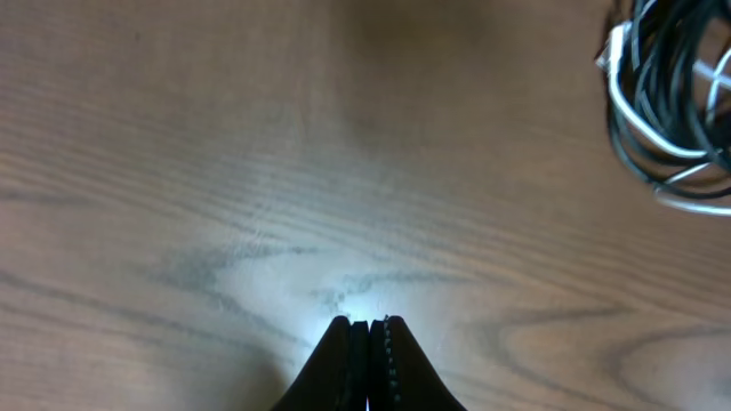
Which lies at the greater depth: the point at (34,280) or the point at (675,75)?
The point at (34,280).
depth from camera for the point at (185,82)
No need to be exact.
216 millimetres.
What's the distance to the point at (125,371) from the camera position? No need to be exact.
253 millimetres.
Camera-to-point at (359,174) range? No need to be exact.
231 millimetres.
